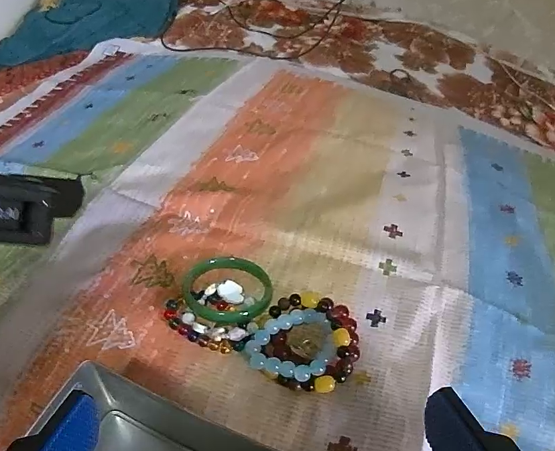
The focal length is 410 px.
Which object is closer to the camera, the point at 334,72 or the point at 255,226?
the point at 255,226

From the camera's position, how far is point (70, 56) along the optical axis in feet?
2.43

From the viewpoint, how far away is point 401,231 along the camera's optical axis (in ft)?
1.33

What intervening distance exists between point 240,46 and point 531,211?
609 mm

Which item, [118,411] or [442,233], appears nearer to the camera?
[118,411]

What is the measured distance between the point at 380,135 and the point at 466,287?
10.72 inches

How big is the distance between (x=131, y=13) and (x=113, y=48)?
0.12 m

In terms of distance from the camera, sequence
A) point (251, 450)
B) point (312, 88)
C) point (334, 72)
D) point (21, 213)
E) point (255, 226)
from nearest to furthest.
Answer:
1. point (21, 213)
2. point (251, 450)
3. point (255, 226)
4. point (312, 88)
5. point (334, 72)

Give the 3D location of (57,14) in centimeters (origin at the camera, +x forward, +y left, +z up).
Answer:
(75.4, 48.8, 50.1)

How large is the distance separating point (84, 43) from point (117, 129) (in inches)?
16.49

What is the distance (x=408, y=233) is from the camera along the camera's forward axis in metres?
0.40

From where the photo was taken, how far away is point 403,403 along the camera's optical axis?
0.27 meters

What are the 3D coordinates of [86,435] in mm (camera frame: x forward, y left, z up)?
(92, 52, -55)

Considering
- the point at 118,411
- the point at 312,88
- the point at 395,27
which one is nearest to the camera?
the point at 118,411

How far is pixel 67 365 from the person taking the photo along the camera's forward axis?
261 mm

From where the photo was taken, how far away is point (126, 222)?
382 millimetres

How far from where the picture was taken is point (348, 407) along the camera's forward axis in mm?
266

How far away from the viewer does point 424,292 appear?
1.126ft

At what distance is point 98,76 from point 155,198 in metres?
0.40

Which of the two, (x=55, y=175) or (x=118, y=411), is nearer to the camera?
(x=118, y=411)

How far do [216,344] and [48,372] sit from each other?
0.13 metres

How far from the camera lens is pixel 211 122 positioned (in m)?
0.53

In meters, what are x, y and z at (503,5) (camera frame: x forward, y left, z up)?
(0.743, -0.508, 0.524)
